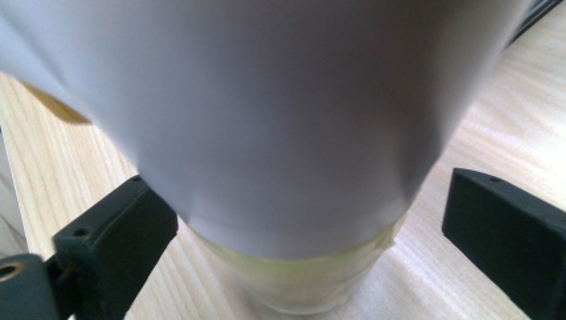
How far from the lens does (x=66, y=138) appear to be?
0.188 meters

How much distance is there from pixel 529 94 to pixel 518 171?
6.5 centimetres

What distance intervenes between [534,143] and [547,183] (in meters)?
0.026

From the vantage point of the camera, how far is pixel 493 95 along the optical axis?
0.594ft

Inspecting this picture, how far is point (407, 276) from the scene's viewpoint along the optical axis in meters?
0.123

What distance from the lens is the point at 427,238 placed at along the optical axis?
13.2 centimetres

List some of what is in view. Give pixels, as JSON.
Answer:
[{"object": "white-lidded jar", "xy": [280, 134]}]

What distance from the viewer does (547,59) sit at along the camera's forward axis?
196mm

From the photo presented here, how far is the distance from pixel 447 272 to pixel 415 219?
0.026 meters

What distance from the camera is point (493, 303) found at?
0.115 m

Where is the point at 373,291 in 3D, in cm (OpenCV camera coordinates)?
(3.5, 5.1, 11.3)

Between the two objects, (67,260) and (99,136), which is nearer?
(67,260)

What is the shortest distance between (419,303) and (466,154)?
0.282ft

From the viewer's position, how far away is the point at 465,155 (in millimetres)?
157

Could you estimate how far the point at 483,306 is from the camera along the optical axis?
0.376 feet

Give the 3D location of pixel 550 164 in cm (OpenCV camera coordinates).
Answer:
(13.9, 0.3, 14.9)

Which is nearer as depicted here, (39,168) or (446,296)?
(446,296)
